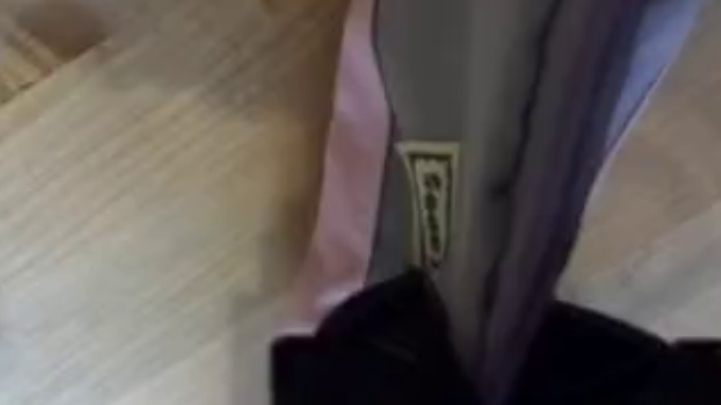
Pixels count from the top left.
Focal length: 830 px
What's the depth of the spot at pixel (x=105, y=244) in this frame? -> 24 cm
Give me the depth of the spot at pixel (x=330, y=205). -> 25 cm
Depth estimate for the spot at pixel (x=685, y=271), please. -> 27 cm
Distance of the spot at pixel (x=369, y=174) from the lens? -> 23 cm
need distance the spot at pixel (x=330, y=205) to the spot at pixel (x=12, y=244) -> 10 cm
distance from camera to the spot at pixel (x=260, y=387)? -> 25 cm
Guess how far the spot at pixel (x=12, y=244) is from the lens. -> 24 cm
